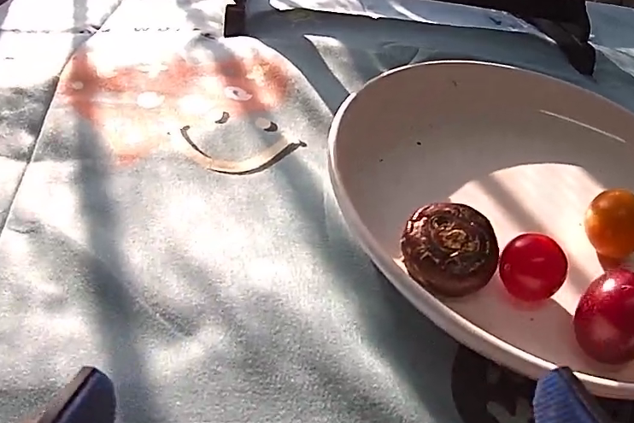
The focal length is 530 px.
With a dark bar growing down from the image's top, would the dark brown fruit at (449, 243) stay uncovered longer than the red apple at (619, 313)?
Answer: no
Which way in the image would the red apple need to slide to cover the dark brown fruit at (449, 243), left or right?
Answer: left
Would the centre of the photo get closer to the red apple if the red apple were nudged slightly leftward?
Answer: yes
